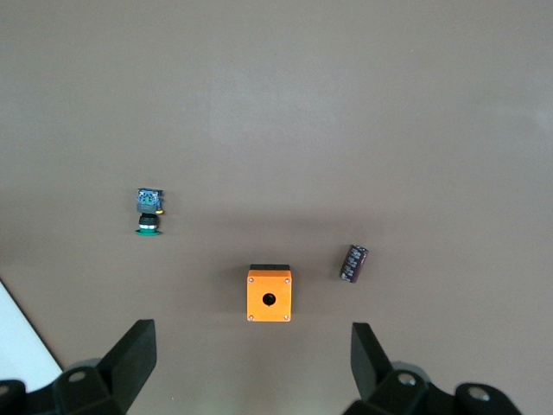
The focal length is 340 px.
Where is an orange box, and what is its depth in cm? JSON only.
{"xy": [270, 281], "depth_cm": 54.3}
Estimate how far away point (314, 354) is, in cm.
63.0
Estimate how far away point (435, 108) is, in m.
0.558
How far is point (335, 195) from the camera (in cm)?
58.0
